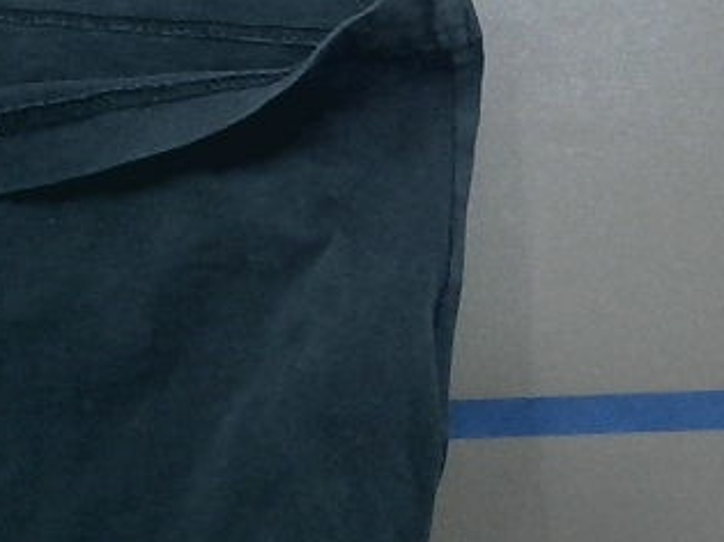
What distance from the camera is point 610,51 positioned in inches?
11.79

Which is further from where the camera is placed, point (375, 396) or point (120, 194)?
point (120, 194)

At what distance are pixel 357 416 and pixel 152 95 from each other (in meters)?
0.11

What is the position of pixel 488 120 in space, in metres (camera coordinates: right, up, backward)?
(0.036, 0.042, -0.295)

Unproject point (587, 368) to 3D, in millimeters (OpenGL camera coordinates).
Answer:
(58, -25, -276)

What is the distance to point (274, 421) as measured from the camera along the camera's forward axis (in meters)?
0.27

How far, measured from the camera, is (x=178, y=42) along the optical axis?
304 millimetres

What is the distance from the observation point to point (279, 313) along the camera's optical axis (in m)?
0.28

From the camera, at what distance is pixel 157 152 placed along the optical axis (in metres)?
0.29

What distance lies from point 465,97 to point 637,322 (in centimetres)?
7.7

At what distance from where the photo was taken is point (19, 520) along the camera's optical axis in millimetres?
271

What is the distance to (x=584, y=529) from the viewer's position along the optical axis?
0.27 metres

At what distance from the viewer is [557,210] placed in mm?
288

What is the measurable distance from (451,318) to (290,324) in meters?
0.04

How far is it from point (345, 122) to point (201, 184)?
0.142ft

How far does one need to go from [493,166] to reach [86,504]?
0.449 feet

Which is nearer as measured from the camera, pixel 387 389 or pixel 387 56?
pixel 387 389

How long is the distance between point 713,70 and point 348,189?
110 millimetres

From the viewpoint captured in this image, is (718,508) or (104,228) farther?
(104,228)

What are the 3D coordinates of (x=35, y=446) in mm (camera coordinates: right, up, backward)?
(-82, -44, -275)

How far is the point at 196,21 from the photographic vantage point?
307mm
